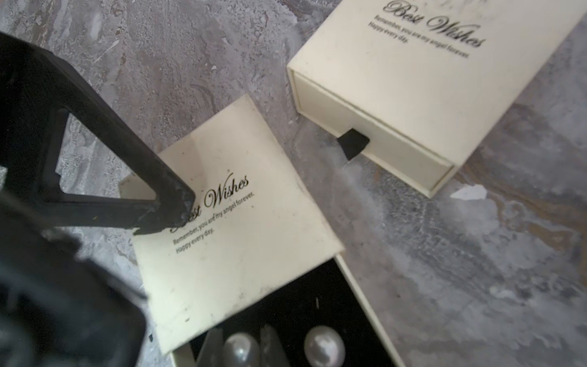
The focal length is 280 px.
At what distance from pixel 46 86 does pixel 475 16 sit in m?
0.162

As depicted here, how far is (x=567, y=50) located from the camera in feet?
0.490

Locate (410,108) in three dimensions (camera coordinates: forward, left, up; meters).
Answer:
(0.113, -0.042, 0.026)

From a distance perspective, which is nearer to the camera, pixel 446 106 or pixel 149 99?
pixel 446 106

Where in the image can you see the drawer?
(346, 295)

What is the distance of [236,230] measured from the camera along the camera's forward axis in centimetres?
10.5

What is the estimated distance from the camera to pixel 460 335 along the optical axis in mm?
118

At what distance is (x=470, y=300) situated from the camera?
12.1 cm

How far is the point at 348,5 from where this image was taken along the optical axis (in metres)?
0.133

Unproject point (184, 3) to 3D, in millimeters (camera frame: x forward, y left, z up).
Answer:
(212, 89, 136)

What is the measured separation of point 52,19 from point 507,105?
0.370 meters

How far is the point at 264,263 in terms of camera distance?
3.93 inches

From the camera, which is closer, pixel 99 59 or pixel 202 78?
pixel 202 78

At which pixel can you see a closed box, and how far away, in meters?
(440,53), 0.118 meters

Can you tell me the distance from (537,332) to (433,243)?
0.134ft

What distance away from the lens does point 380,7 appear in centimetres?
13.0

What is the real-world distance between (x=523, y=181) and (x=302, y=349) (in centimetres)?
11.3

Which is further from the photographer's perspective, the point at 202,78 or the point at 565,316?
the point at 202,78

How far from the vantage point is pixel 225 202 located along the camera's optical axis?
110 mm
